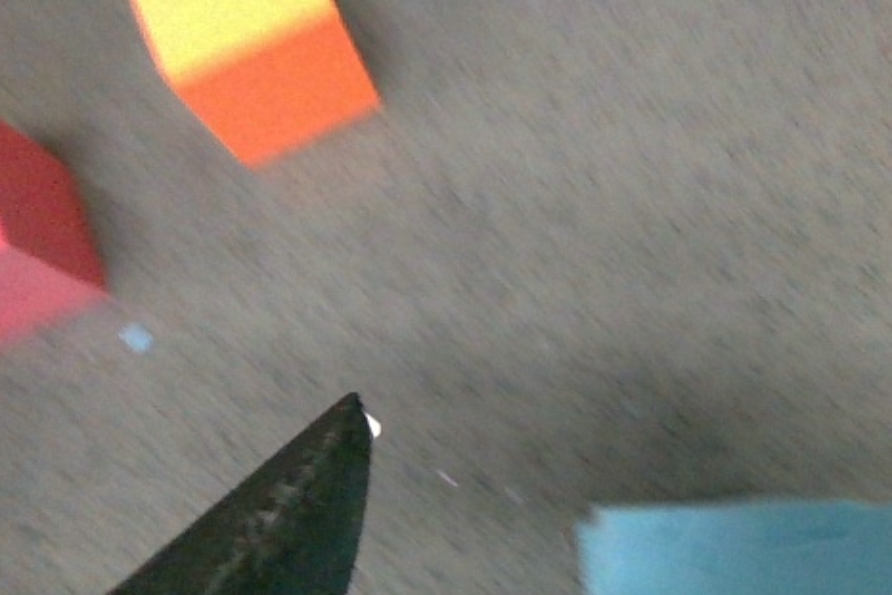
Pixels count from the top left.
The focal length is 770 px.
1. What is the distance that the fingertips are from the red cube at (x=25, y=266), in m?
0.229 m
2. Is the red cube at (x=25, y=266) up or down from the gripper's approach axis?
down
